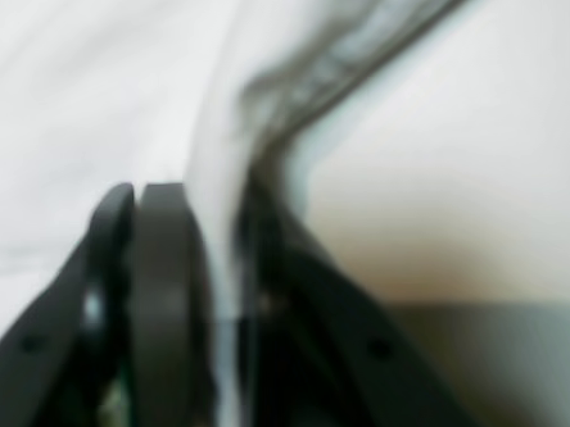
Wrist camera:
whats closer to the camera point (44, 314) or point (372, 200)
Point (44, 314).
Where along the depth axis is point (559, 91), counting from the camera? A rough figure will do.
Around 130mm.
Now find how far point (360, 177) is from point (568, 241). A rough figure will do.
Around 38mm.
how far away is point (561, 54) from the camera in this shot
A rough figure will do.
Around 129mm.
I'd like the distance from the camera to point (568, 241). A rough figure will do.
Around 129mm.
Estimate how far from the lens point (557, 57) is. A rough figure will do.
Around 130mm.
